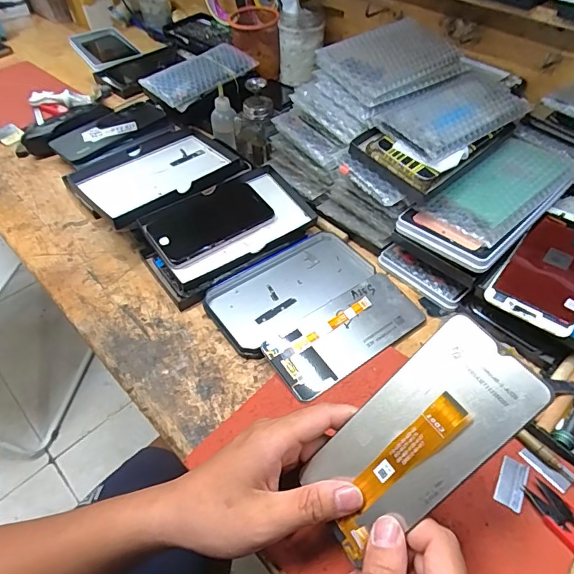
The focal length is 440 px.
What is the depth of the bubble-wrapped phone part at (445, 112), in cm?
47.6
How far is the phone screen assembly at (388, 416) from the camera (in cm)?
26.9
